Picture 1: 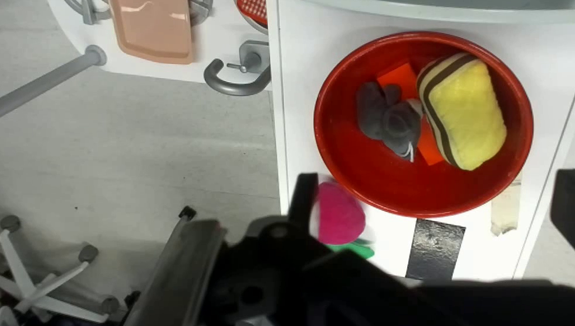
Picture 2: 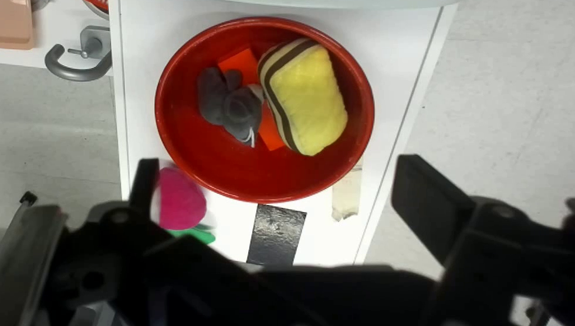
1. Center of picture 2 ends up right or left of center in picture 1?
right
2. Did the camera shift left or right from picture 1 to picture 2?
right
